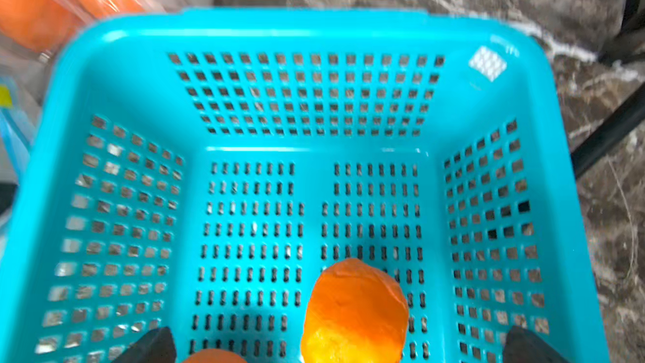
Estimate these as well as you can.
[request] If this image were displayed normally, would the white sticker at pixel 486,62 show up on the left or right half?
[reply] right
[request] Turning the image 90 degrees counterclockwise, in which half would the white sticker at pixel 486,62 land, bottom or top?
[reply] top
